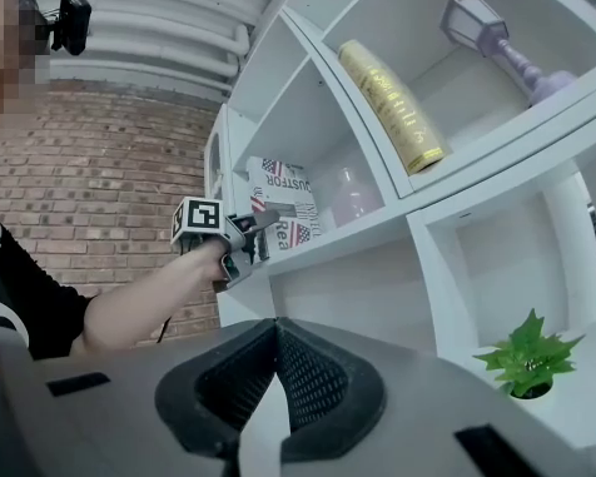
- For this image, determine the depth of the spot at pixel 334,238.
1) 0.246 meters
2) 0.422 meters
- 1) 0.246 meters
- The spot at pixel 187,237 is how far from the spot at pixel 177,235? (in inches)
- 0.6 inches
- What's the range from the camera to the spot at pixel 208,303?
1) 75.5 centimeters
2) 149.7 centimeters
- 1) 75.5 centimeters
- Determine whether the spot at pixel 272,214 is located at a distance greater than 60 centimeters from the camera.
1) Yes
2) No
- 2) No
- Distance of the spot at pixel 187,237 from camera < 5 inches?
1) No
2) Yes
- 1) No
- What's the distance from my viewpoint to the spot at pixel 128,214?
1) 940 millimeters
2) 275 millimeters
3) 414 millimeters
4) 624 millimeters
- 4) 624 millimeters
